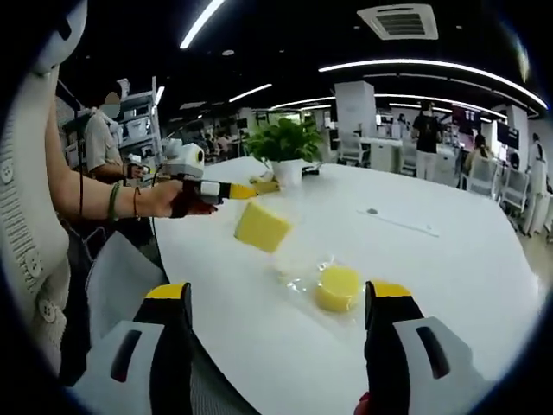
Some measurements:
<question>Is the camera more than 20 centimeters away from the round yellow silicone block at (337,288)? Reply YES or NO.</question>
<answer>YES</answer>
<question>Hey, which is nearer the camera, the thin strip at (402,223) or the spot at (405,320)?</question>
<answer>spot at (405,320)</answer>
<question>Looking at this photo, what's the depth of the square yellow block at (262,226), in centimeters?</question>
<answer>30.0</answer>
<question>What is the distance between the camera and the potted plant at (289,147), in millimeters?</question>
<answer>778</answer>
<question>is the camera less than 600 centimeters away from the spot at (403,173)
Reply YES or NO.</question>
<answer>YES</answer>
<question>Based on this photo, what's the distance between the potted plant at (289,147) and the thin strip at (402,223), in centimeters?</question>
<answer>55.0</answer>
